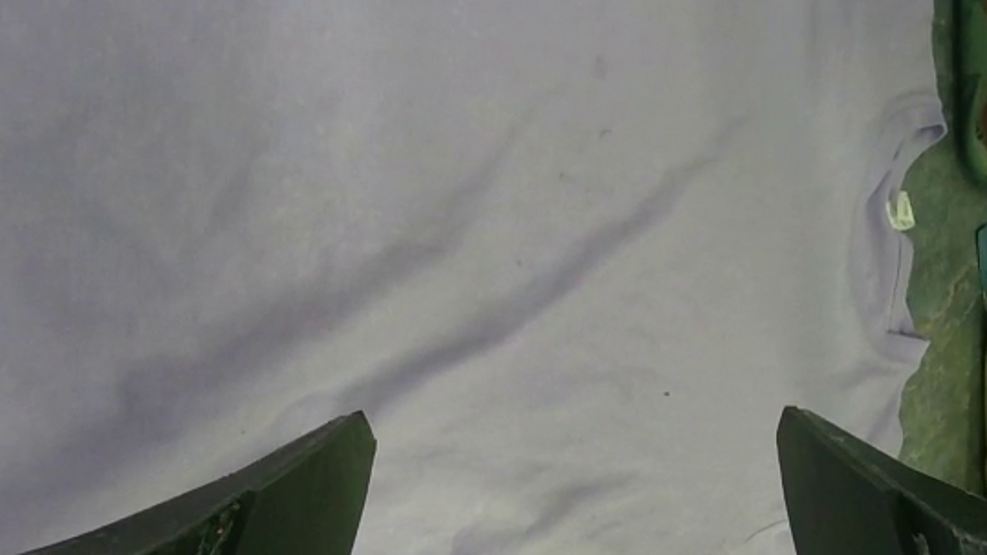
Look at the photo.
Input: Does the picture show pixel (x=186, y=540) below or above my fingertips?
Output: Below
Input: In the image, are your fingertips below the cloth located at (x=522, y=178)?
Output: Yes
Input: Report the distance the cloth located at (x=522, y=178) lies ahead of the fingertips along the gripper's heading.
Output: 0.176 m
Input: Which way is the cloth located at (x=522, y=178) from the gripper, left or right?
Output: Left
